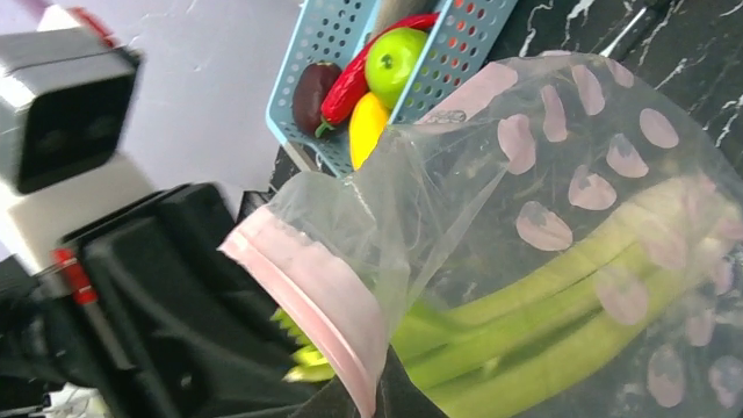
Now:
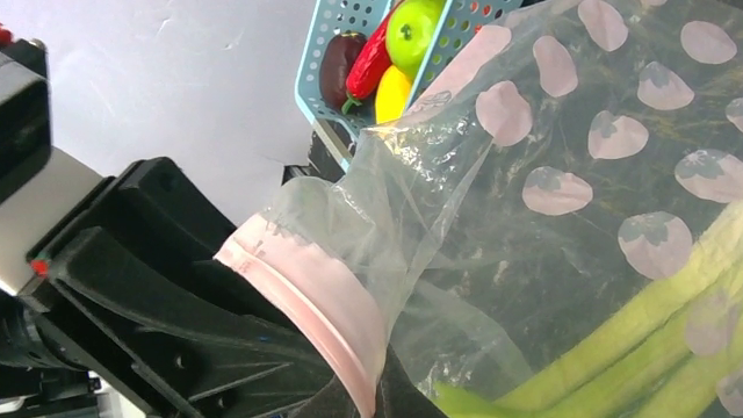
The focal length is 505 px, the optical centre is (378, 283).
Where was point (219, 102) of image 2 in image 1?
[183, 123]
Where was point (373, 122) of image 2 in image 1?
[345, 148]
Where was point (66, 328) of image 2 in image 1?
moved
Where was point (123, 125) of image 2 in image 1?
hidden
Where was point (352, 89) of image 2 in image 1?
[327, 114]
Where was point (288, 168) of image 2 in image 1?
[247, 194]
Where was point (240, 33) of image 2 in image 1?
[210, 56]
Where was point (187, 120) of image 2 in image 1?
[148, 137]
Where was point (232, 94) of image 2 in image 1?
[197, 116]
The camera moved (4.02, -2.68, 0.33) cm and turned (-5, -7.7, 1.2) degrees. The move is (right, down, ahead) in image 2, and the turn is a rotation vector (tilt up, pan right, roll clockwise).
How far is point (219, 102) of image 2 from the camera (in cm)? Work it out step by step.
Same point in image 1: (183, 123)
Lens distortion: small
Corrected for the turn = (183, 123) rotated by (5, 7.7, -1.2) degrees = (249, 84)
Disparity in x = 249 - 219 = 30 px
Pixels from centre = 249 - 378 = -129 px
Depth = (focal length × move right - pixels from centre × move ahead) / disparity = (505 × 4.02 - (-129) × 0.33) / 30 = (2030.1 - (-42.57)) / 30 = 2072.67 / 30 = 69.1 cm
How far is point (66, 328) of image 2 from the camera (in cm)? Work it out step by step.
Same point in image 1: it moved, so can't triangulate
Depth ≈ 18.2 cm
